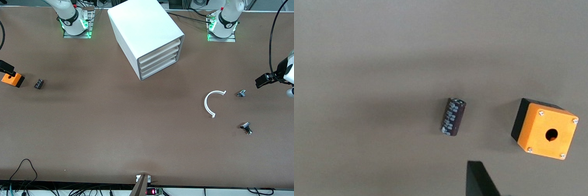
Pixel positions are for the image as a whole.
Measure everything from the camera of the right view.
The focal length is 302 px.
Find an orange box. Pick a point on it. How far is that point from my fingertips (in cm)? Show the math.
Where the fingertips would meet: pixel (381, 168), depth ≈ 16.4 cm
Orange box: pixel (544, 131), depth ≈ 48.5 cm
Forward = object depth − fingertip depth = 48.5 − 16.4 = 32.1 cm
Right of the fingertips ≈ 24.4 cm
Down from the fingertips ≈ 5.7 cm
Total distance = √(forward² + right² + down²) = √(32.1² + 24.4² + 5.7²) = 40.7 cm
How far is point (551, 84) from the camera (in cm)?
53.8
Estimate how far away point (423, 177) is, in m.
0.562
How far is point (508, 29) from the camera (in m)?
0.520
